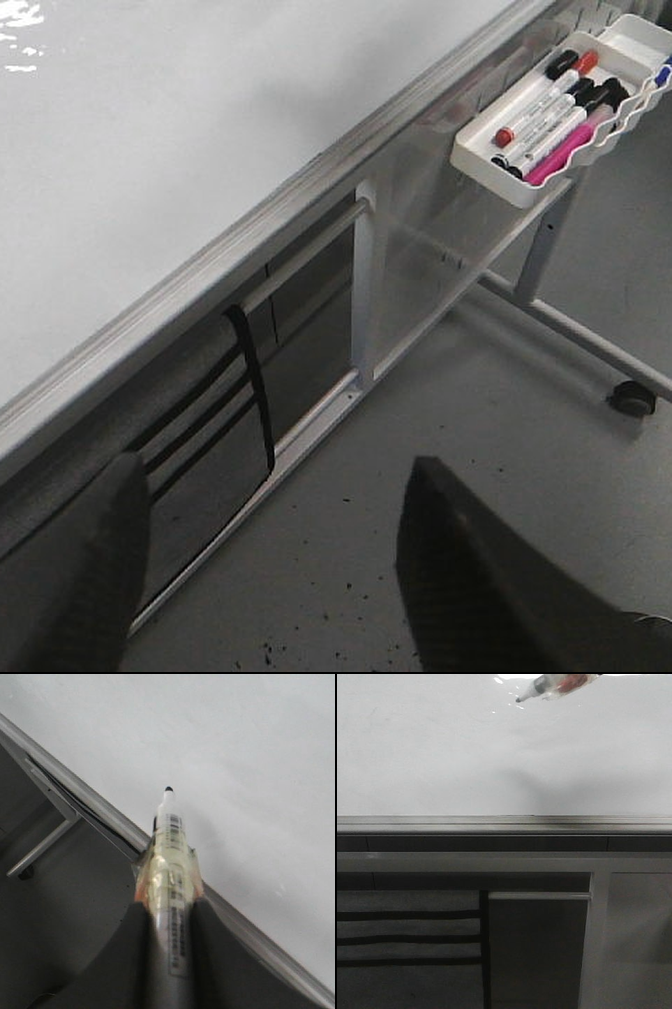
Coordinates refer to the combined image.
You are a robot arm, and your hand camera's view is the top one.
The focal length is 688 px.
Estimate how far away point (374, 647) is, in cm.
101.9
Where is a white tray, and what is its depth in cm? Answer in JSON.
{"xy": [568, 97], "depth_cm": 62.3}
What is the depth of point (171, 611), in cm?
106.0
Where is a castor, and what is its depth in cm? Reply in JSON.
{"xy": [634, 399], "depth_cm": 118.4}
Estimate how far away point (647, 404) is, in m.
1.18
